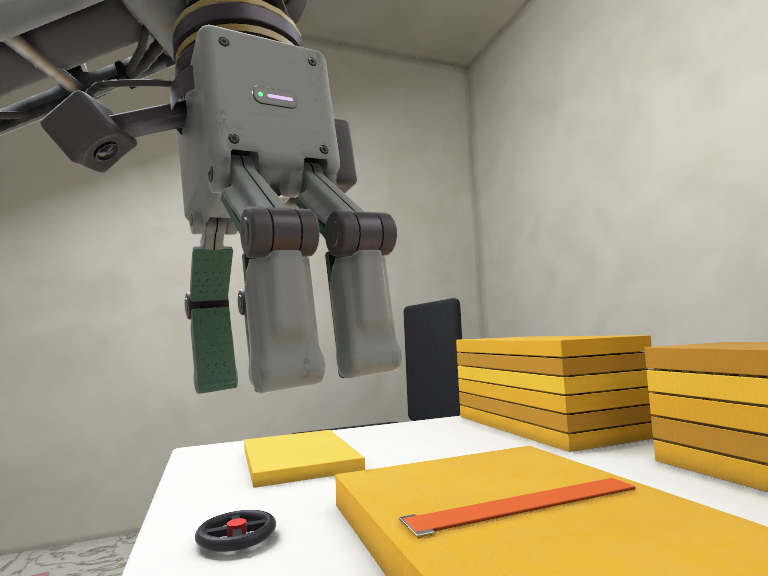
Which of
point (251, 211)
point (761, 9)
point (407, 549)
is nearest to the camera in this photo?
point (251, 211)

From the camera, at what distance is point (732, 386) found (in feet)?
2.73

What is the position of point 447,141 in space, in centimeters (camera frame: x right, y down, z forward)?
(47.7, -110.1, 339.2)

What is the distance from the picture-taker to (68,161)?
252.3cm

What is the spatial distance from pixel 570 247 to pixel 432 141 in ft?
4.54

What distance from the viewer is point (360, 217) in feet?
0.51

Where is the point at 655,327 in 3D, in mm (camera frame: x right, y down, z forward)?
(1214, 177, 2018)

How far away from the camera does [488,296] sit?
10.704ft

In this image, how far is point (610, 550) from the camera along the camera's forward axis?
496 millimetres

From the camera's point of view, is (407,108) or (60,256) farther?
(407,108)

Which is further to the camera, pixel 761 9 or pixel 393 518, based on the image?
pixel 761 9

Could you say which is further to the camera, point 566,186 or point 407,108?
point 407,108

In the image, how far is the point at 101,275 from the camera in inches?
99.16

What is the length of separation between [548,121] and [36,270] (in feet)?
9.78

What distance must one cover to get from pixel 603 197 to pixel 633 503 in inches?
78.08

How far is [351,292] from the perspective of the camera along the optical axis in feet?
0.51

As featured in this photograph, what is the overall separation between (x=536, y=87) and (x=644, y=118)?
34.31 inches

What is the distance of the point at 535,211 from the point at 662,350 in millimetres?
1941

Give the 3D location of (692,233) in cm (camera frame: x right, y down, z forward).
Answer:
(127.1, -22.5, 185.9)

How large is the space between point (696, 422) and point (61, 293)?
111.81 inches

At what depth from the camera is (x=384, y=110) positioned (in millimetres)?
3237

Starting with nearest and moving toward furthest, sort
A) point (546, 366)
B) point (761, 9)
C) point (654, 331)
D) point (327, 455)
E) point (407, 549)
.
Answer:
point (407, 549) → point (327, 455) → point (546, 366) → point (761, 9) → point (654, 331)

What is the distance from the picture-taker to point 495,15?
293.9 centimetres
